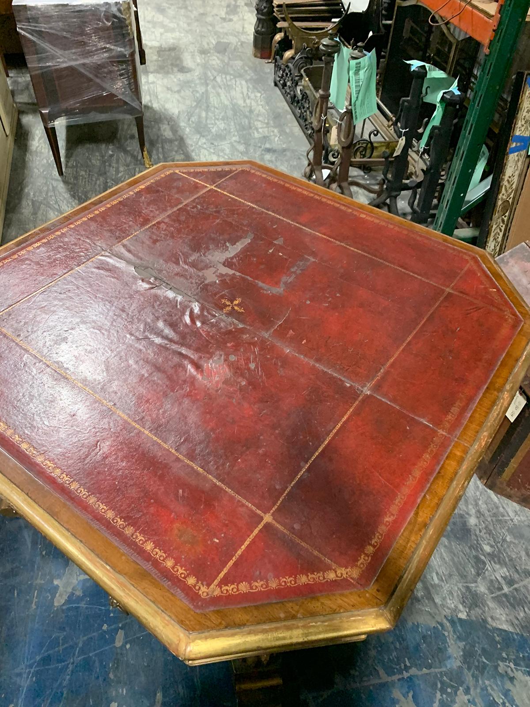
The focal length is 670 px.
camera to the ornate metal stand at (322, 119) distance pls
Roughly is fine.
Around 2.6 meters.
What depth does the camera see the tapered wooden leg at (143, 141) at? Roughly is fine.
Close to 2.9 meters.
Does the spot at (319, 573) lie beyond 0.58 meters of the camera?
Yep.
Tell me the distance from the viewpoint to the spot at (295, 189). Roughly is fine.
Looks like 1.9 meters.
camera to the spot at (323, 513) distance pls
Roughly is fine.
The camera is 1.4 meters from the spot at (323, 513).
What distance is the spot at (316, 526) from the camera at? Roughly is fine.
1.4 meters, roughly.
